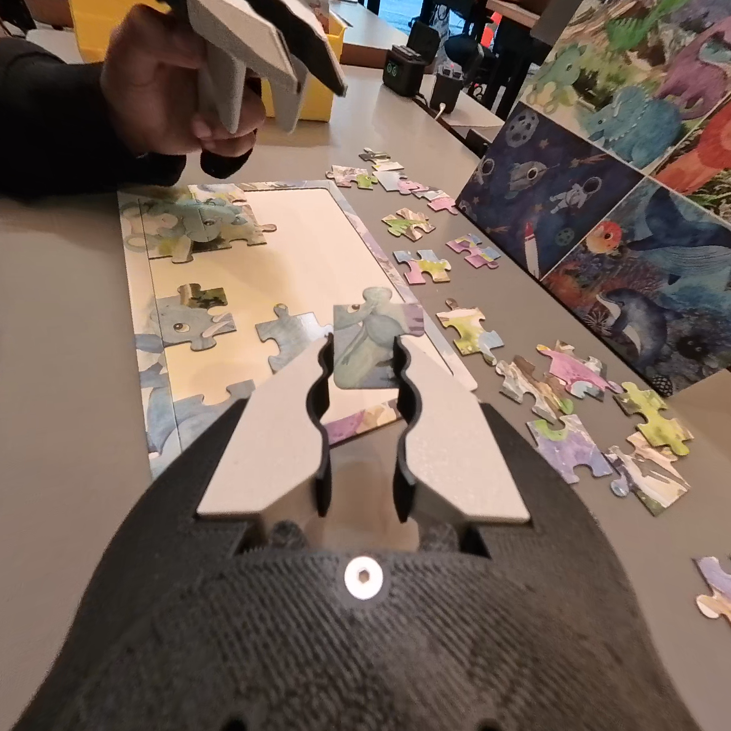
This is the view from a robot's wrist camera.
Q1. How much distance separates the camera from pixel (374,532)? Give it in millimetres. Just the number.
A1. 167

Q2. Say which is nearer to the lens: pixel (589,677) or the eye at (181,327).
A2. pixel (589,677)

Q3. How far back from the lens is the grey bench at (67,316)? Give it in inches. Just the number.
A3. 8.0

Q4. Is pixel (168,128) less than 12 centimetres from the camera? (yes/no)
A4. no

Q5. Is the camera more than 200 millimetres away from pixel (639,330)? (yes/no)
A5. yes

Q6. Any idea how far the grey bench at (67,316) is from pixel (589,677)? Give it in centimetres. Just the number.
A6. 29.0

